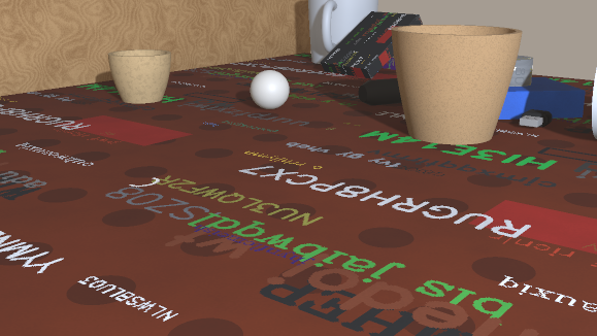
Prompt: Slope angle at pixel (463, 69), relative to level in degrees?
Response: approx. 80°

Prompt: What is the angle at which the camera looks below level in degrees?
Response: approx. 16°

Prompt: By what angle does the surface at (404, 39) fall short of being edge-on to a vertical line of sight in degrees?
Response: approx. 6°

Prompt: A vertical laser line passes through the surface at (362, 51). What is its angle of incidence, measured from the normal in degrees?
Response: approx. 33°

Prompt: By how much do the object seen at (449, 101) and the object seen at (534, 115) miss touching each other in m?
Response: approx. 0.024 metres

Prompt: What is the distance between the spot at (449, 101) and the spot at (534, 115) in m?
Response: approx. 0.092 metres

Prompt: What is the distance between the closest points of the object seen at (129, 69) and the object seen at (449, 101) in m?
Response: approx. 0.190 metres

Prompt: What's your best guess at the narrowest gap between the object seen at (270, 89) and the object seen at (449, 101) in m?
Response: approx. 0.097 metres

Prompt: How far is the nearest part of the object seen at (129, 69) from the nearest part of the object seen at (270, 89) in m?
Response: approx. 0.072 metres

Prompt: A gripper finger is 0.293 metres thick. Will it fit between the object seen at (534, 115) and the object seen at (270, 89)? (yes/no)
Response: no

